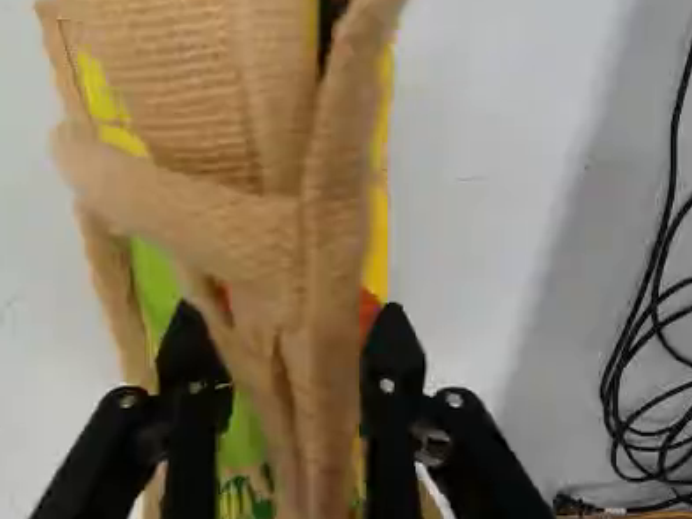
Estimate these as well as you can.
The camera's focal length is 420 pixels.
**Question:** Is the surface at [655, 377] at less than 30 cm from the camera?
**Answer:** No

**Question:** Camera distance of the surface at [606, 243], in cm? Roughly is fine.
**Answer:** 48 cm

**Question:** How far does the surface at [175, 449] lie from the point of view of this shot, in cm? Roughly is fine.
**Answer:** 11 cm

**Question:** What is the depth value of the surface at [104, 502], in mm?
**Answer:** 102 mm

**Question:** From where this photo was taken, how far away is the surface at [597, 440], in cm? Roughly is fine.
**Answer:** 59 cm

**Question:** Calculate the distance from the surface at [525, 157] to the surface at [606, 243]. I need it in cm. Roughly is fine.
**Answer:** 14 cm

